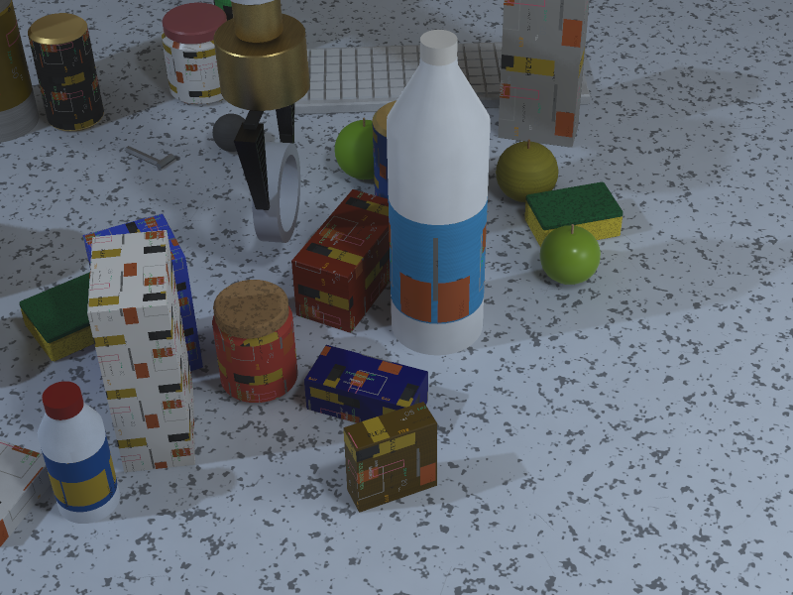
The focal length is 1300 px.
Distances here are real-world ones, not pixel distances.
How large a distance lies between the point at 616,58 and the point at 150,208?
61.4 centimetres

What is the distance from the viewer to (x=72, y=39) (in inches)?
56.71

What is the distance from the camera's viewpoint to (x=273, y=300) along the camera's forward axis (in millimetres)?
1140

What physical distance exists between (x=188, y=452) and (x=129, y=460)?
51 millimetres

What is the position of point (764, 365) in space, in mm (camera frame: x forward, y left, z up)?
(1206, -341, -63)

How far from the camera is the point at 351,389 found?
3.728 ft

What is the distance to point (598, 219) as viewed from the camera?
1.33 meters

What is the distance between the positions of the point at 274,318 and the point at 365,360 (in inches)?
3.75

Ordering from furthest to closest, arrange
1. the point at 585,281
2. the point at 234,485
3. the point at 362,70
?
the point at 362,70 > the point at 585,281 > the point at 234,485

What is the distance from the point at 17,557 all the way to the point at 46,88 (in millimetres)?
625

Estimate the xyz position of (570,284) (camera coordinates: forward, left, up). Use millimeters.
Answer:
(1280, -171, 13)

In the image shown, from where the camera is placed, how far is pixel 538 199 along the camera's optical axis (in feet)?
4.42

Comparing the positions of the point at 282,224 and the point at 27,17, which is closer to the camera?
the point at 282,224

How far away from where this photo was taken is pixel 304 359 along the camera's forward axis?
122.2 cm

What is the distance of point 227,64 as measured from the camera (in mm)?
1152

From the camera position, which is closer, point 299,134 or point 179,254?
point 179,254

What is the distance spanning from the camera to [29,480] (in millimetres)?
1083
